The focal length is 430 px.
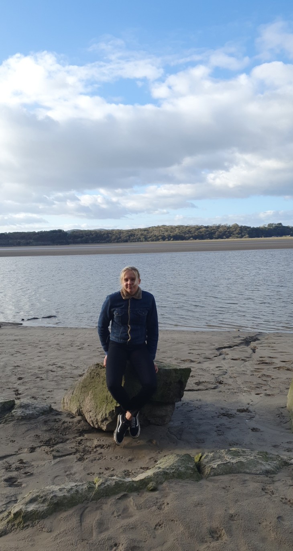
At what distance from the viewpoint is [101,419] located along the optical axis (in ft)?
17.1

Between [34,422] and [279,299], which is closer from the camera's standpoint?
[34,422]

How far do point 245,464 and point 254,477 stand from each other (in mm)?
170

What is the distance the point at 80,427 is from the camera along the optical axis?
17.8ft

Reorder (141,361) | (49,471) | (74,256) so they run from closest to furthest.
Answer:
1. (49,471)
2. (141,361)
3. (74,256)

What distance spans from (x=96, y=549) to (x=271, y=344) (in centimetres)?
788

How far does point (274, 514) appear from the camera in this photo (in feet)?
10.9

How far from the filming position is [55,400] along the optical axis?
6.44 meters

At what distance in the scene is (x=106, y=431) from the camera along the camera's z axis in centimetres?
527

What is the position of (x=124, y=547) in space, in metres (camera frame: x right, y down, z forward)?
(-0.16, 1.96, 3.07)

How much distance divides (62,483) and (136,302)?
2.17 metres

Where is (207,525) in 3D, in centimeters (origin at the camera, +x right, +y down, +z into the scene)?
(47, 190, 325)

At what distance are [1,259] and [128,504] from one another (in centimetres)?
5071

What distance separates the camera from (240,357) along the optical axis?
29.2ft

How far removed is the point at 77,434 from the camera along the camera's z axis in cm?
523

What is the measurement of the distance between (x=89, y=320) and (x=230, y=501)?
11586mm

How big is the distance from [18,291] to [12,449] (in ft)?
61.3

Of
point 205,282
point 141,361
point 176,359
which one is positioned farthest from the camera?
point 205,282

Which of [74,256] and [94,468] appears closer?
[94,468]

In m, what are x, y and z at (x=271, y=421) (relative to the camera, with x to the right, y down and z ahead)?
(1.61, 1.88, 5.50)

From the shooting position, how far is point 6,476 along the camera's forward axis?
418cm

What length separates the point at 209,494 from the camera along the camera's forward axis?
361cm

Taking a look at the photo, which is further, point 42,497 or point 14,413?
point 14,413
